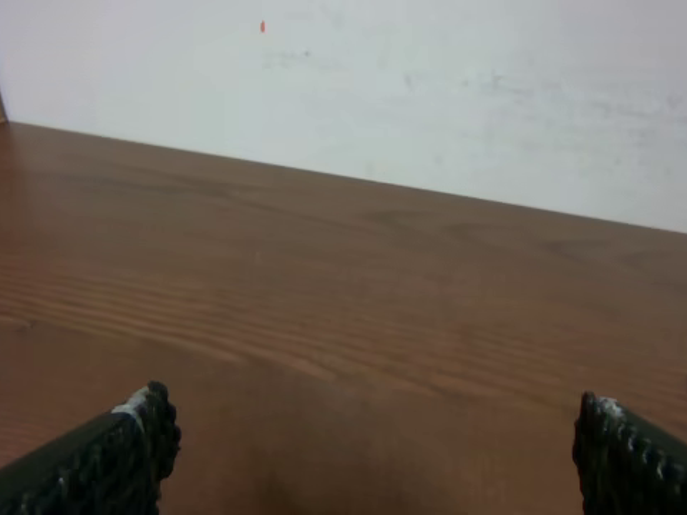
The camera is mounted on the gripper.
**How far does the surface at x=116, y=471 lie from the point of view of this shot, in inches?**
Roughly 3 inches.

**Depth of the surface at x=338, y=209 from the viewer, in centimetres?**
Roughly 54 centimetres.

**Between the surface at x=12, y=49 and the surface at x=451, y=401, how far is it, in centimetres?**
Roughly 67 centimetres.

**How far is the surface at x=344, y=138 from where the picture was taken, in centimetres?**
Roughly 59 centimetres.

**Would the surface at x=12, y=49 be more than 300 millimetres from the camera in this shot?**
Yes.

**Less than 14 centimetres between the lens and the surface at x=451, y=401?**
No.

